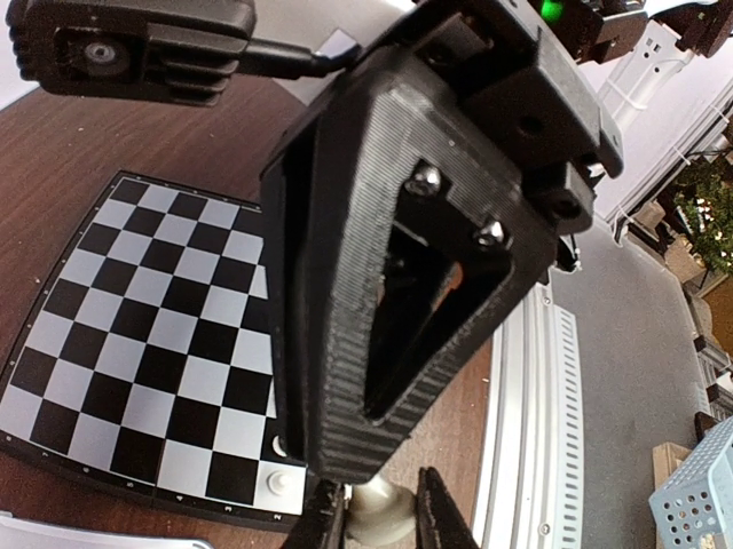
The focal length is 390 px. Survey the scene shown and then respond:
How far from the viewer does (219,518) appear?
0.20 metres

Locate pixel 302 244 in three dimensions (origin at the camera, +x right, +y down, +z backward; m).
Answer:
(-0.018, -0.010, -0.094)

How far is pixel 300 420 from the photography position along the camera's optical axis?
8.7 centimetres

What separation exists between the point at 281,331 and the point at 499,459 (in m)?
0.29

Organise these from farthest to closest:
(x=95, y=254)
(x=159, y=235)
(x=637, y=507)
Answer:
(x=637, y=507) > (x=159, y=235) > (x=95, y=254)

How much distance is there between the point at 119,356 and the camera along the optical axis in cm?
22.7

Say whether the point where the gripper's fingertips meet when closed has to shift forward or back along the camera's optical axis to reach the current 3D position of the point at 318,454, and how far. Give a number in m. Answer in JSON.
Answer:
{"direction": "back", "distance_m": 0.022}

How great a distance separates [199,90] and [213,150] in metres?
0.37

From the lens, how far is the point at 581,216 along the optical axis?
87 mm

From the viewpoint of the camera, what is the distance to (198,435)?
221 millimetres

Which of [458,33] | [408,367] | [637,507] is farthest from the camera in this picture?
[637,507]

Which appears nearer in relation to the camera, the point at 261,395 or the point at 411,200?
the point at 411,200

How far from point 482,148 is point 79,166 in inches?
17.02

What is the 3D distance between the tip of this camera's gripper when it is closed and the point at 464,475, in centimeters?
23.3

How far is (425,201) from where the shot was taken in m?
0.08

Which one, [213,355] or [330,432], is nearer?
[330,432]

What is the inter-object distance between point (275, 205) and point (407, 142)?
0.145ft

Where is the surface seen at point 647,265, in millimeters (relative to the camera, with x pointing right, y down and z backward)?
(563, -41, -668)

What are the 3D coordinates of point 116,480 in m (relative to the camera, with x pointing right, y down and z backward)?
(-0.162, 0.122, -0.182)

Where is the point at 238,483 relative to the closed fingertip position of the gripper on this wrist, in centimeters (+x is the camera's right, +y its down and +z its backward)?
(-8.9, 7.3, -12.1)

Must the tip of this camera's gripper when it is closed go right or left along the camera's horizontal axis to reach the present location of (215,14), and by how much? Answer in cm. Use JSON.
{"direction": "left", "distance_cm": 3.4}

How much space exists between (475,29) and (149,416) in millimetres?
265

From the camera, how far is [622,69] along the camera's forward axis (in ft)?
1.01

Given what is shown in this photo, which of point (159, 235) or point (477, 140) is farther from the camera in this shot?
point (159, 235)

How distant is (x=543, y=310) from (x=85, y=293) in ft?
1.56

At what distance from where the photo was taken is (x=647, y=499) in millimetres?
328

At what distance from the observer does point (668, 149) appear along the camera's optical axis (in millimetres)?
559
